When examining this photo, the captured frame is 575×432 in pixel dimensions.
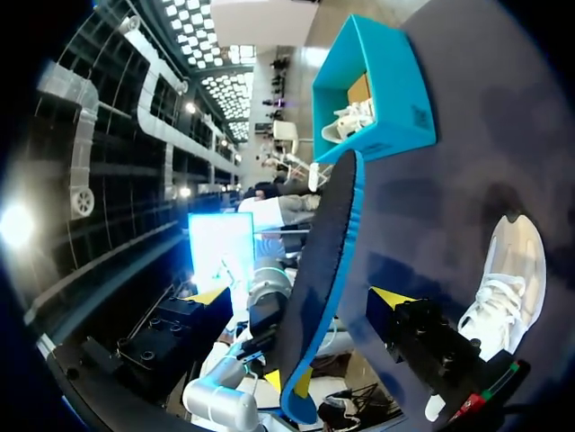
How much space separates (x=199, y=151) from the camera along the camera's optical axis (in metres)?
6.61

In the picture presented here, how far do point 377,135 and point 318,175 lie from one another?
2160 millimetres

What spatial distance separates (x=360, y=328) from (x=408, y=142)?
59.0cm

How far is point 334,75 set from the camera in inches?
18.18

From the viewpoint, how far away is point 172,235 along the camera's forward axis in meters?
5.67

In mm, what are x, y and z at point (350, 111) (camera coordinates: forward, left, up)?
(371, -116, 252)

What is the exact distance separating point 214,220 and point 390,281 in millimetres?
1568

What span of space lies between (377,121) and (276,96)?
7.83m

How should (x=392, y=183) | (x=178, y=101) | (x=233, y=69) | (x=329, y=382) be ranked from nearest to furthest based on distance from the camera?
(x=392, y=183)
(x=329, y=382)
(x=178, y=101)
(x=233, y=69)

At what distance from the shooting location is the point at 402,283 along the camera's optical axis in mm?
380

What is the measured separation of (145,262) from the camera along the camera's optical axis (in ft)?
13.95

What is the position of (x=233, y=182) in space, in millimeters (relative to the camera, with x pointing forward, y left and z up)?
(7735, 2916, 1688)

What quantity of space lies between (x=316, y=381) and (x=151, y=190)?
6.48 metres

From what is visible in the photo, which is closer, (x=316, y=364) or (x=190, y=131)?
(x=316, y=364)

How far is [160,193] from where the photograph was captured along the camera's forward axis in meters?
4.95

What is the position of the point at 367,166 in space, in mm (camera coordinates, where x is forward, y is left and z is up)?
(522, -201, 161)

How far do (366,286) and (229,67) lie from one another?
27.012 feet

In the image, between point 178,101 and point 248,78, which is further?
point 248,78

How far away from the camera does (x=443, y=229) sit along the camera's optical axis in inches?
10.47

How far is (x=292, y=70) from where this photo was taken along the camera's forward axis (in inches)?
195.58

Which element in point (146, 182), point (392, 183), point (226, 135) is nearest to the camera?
point (392, 183)

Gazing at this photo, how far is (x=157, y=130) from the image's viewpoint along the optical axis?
13.786 ft

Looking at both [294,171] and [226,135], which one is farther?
[226,135]
